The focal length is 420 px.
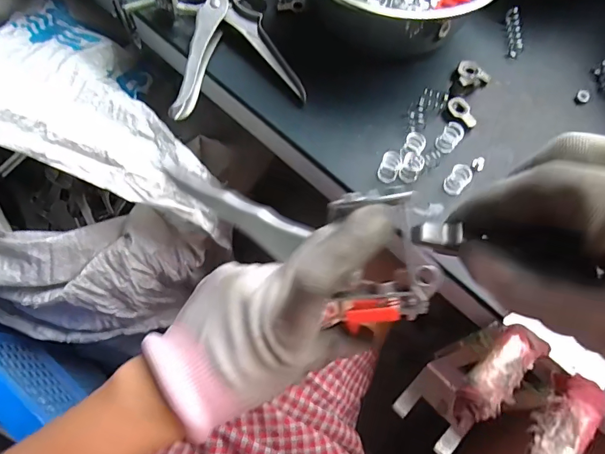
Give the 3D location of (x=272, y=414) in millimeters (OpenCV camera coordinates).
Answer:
(-26, 156, 344)

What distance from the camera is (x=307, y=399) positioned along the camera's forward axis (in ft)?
1.186

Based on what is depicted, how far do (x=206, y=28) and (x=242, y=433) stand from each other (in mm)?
344

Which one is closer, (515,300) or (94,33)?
(515,300)

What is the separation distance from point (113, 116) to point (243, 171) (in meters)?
0.154

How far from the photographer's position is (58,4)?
430 millimetres

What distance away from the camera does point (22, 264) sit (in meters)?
0.395

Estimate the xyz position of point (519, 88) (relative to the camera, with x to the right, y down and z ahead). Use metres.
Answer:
(0.194, -0.124, 0.404)

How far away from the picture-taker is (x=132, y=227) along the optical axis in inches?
16.84

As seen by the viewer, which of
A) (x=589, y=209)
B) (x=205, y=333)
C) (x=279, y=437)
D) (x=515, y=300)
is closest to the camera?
(x=589, y=209)

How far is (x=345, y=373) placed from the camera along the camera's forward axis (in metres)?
0.377

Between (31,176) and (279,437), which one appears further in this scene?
(31,176)

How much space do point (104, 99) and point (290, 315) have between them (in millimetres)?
303

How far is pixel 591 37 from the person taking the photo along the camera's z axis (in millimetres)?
424

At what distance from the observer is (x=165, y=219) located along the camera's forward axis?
445mm

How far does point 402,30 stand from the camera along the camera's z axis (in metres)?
0.376

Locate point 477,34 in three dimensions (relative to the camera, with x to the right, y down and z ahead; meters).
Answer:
(0.161, -0.177, 0.414)

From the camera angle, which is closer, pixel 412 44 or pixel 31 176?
pixel 412 44

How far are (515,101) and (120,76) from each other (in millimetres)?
388

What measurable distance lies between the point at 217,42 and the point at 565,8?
1.080ft

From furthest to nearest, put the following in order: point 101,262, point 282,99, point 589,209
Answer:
point 101,262
point 282,99
point 589,209

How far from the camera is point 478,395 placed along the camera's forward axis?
26.2 cm
